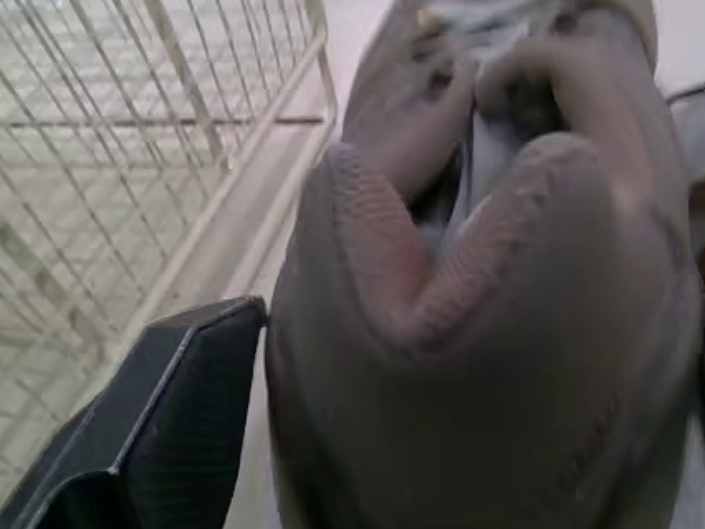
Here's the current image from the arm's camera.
measured depth of the spot at [414, 270] ... 7cm.
measured depth of the spot at [341, 372] ... 7cm.
the spot at [507, 0] depth (from camera) ... 12cm.
distance from camera to the spot at [215, 194] ... 21cm.
range the spot at [507, 0] to the spot at [341, 372] ... 9cm.
3D distance between the spot at [225, 305] and the spot at [543, 465] ... 5cm.
the spot at [225, 305] distance from lens ... 9cm.
